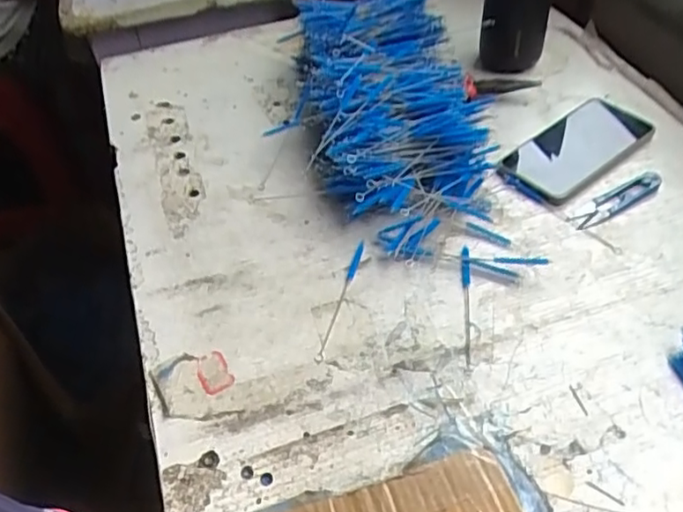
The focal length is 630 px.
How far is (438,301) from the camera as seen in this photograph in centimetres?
52.4

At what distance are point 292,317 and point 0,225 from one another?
109.5 centimetres

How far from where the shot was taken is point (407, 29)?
71.0 centimetres

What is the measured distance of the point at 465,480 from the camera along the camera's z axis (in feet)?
1.349

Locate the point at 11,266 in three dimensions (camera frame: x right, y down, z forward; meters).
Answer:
(-0.716, 0.023, 1.355)

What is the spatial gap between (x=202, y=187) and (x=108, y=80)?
266 mm

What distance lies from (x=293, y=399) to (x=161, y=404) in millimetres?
100

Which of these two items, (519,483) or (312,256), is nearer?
(519,483)

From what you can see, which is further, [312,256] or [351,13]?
[351,13]

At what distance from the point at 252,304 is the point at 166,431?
0.128 metres

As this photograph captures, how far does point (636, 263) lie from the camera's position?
0.545 metres

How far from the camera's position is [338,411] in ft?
1.506

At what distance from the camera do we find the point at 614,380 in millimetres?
468

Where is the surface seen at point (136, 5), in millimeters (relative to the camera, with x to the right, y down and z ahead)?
(-280, -341, 859)

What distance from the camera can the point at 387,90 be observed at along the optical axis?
2.047ft

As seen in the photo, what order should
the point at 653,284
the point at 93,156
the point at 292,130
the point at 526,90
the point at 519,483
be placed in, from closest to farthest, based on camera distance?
the point at 519,483 < the point at 653,284 < the point at 292,130 < the point at 526,90 < the point at 93,156

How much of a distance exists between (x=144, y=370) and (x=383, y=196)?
25.2 centimetres

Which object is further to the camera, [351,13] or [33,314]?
[33,314]

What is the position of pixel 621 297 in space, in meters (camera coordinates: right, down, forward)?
(0.231, 0.034, 0.521)

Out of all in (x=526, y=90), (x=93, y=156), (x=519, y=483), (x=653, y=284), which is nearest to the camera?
(x=519, y=483)

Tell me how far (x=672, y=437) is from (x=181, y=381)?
35.8 centimetres

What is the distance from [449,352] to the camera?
1.607ft

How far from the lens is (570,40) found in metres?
0.802
